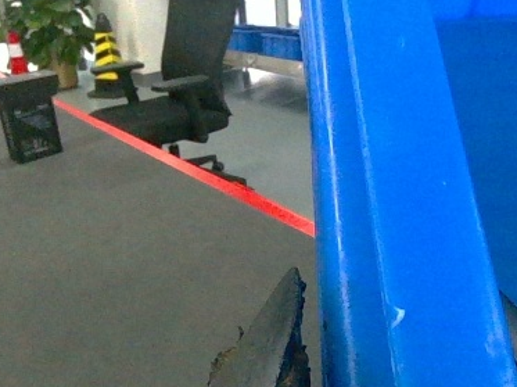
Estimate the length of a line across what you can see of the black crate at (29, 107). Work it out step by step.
Real size ≈ 14.6 cm
Edge pixels: (20, 75), (44, 157)
Size in pixels = sqrt((44 - 20)^2 + (157 - 75)^2) = 85 px
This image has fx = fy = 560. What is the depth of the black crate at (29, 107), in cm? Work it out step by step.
Depth = focal length * real size / size in pixels = 560 * 14.6 / 85 = 96.2 cm
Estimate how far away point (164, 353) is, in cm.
51.1
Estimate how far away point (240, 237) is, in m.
0.704
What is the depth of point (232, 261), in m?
0.655
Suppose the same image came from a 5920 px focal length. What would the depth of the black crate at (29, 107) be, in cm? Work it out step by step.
Depth = focal length * real size / size in pixels = 5920 * 14.6 / 85 = 1016.8 cm
